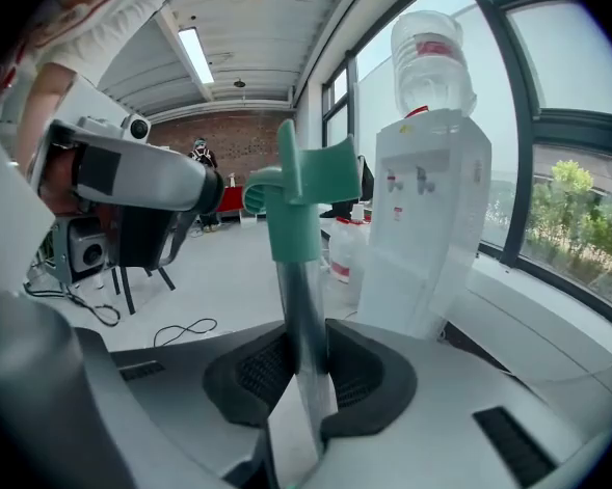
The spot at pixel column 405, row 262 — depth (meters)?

0.423

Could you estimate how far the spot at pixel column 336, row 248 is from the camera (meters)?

0.846

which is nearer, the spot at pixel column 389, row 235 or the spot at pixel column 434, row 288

spot at pixel column 434, row 288

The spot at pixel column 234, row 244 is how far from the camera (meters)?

1.922

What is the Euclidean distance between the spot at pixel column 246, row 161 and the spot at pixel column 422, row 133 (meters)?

3.774

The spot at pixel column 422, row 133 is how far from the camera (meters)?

0.286

